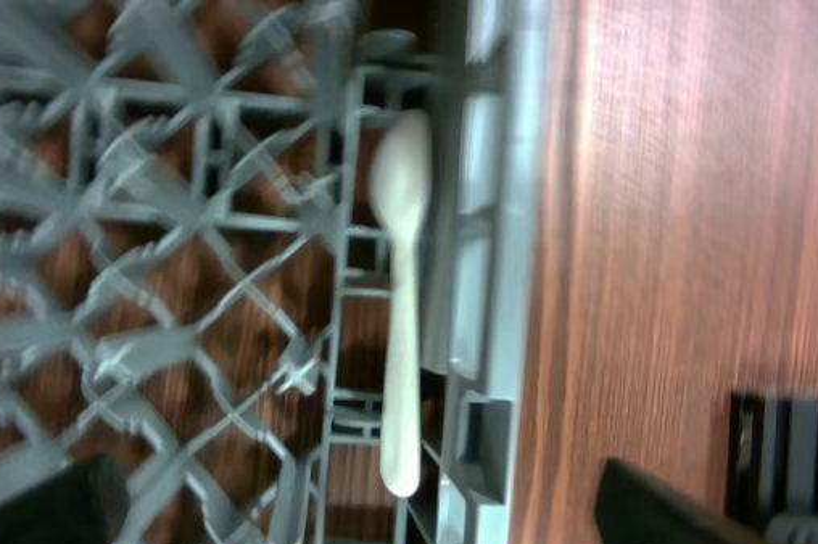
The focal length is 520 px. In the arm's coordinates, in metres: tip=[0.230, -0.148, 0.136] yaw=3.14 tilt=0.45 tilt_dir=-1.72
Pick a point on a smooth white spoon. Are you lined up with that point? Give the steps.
Smooth white spoon: pixel (401, 166)
Where the gripper would land: (335, 372)
Error right in the picture ≈ 0.026 m
Error up in the picture ≈ 0.087 m
Picture right, in the arm's axes = (cos(yaw), sin(yaw)) = (cos(3.14), sin(3.14)) = (-1.000, 0.002)
Picture up, in the arm's axes = (-sin(yaw), cos(yaw)) = (-0.002, -1.000)
Move = error right × picture right + error up × picture up = 0.026 × (-1.000, 0.002) + 0.087 × (-0.002, -1.000) = (-0.026, -0.087) m
Goal = tip + move = (0.230, -0.148) + (-0.026, -0.087) = (0.204, -0.235) m
Distance to move = √((-0.026)² + (-0.087)²) = 0.091 m
Lined up (within 0.02 m)? 0.091 ≥ 0.02, so no
